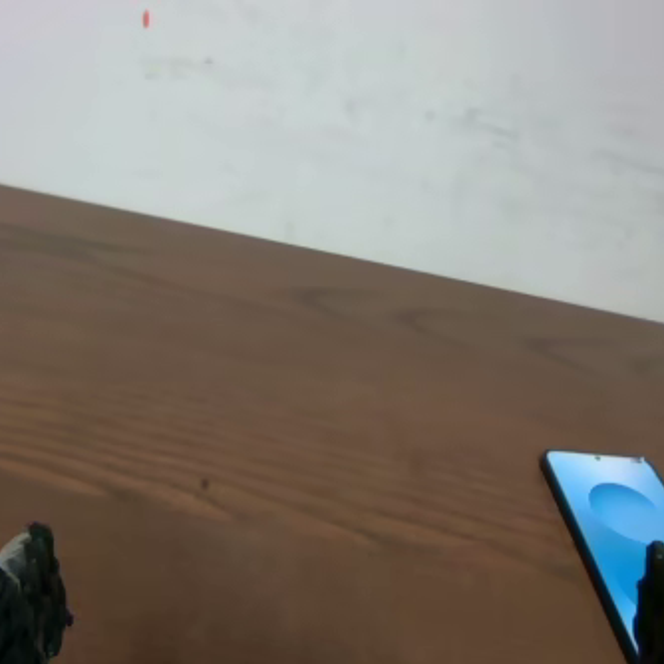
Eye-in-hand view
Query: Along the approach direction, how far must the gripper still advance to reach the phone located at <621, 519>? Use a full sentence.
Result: Ignoring sideways offset, the phone located at <621, 519> is ahead of the fingertips along the tool axis by 210 mm.
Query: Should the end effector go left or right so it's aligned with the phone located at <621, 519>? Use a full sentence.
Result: With respect to the fingers, the phone located at <621, 519> is located on the right.
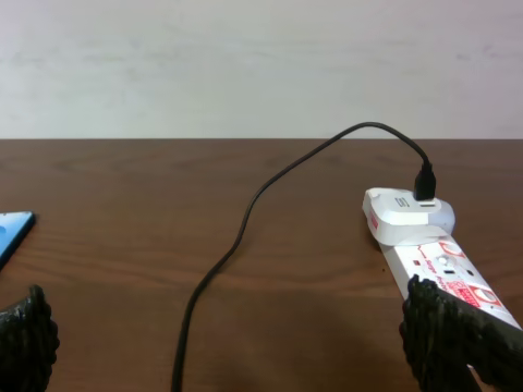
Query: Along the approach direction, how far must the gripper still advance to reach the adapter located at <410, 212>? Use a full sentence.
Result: Ignoring sideways offset, the adapter located at <410, 212> is ahead of the fingertips along the tool axis by 206 mm.
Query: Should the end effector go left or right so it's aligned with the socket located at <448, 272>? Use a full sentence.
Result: With respect to the fingers, the socket located at <448, 272> is located on the right.
